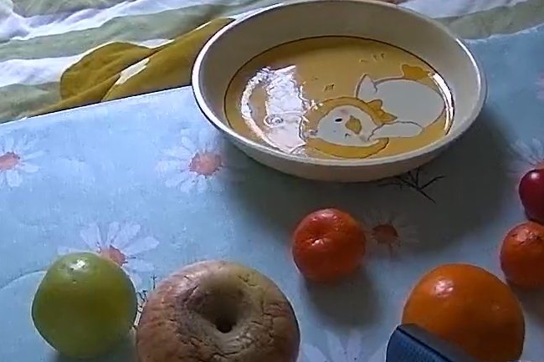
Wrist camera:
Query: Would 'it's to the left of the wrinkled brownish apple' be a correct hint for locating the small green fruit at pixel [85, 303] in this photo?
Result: yes
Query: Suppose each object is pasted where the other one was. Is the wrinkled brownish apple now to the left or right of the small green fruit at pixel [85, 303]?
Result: left
